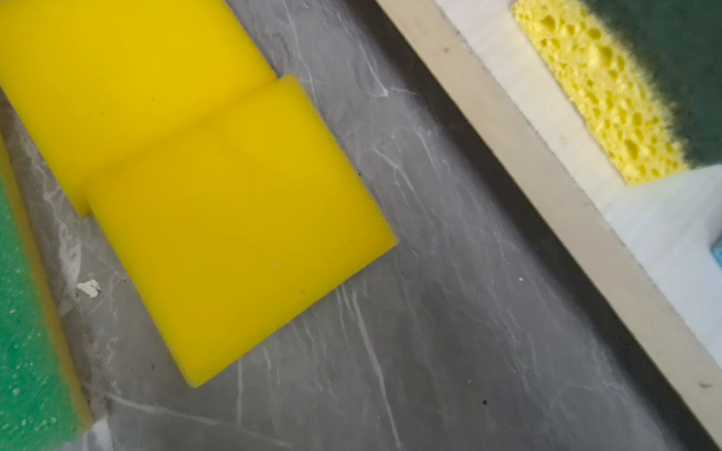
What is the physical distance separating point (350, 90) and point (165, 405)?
0.491ft

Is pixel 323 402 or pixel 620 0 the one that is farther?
pixel 323 402

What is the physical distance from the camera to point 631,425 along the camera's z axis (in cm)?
21.8

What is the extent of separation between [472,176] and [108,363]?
17.6cm

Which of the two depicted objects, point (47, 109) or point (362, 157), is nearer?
point (47, 109)

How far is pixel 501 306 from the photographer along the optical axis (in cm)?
20.7

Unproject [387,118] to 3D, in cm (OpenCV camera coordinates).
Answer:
(1.0, -4.6, 21.0)

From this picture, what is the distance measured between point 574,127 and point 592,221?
0.03 m

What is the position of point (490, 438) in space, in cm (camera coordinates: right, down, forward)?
(5.0, 8.1, 18.6)

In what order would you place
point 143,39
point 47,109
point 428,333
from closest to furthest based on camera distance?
1. point 47,109
2. point 143,39
3. point 428,333

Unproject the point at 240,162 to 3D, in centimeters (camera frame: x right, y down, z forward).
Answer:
(-4.1, -2.0, 14.2)

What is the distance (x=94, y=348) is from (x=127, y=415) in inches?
0.97

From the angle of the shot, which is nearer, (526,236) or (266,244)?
(266,244)

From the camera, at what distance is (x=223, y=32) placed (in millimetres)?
156

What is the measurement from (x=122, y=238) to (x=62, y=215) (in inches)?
1.60

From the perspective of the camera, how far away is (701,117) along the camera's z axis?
0.14m

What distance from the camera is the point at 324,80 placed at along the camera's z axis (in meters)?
0.20

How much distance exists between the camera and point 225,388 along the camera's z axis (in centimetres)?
14.6

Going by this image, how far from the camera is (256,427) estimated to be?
0.15m

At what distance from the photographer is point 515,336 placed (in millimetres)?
206

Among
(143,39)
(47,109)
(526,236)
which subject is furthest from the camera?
(526,236)

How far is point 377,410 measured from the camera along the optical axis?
16.9cm

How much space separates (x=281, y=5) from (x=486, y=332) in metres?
0.17
